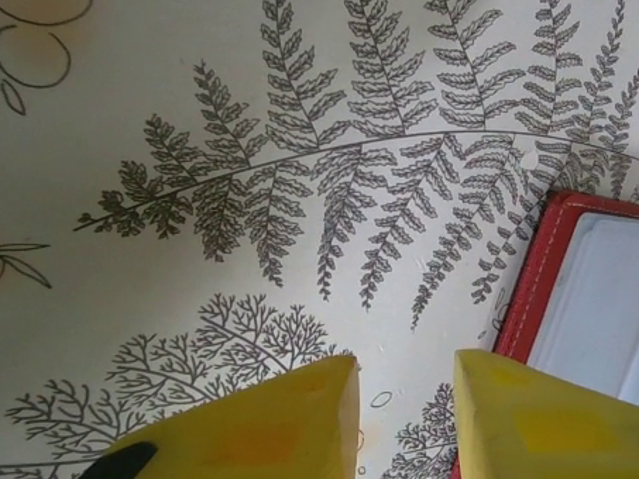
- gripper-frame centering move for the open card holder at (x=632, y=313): Right 81 millimetres, then down 55 millimetres
